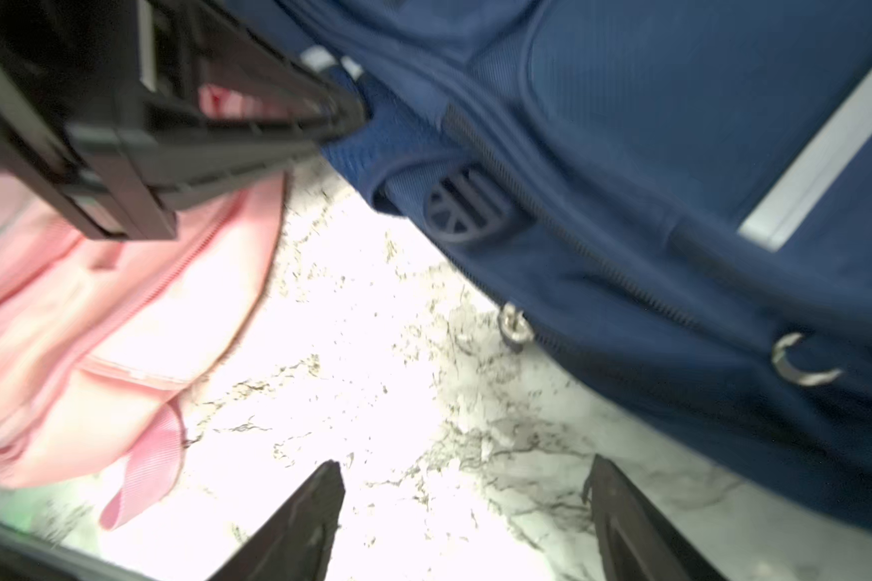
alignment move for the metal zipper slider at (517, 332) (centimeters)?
1.9 cm to the right; 1.3 cm up

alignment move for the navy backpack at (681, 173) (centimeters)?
6.4 cm to the right; 7.3 cm up

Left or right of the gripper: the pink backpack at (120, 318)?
Left

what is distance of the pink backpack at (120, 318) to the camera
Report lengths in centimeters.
17.5 cm

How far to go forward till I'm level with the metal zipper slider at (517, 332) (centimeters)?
5.5 cm

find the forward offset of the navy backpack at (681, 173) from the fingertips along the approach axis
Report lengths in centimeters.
4.5 cm

